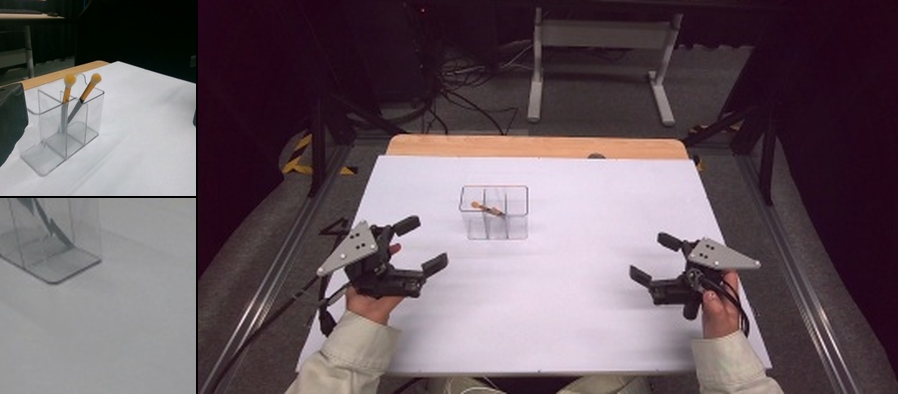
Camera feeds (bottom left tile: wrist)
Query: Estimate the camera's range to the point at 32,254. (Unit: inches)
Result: 13.4 in
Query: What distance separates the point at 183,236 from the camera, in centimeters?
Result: 39.8 cm
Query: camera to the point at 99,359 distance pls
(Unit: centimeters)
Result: 26.1 cm
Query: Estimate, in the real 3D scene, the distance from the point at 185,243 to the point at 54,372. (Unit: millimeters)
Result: 196 mm
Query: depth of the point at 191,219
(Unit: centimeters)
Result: 43.0 cm
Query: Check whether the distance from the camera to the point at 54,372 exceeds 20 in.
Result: No
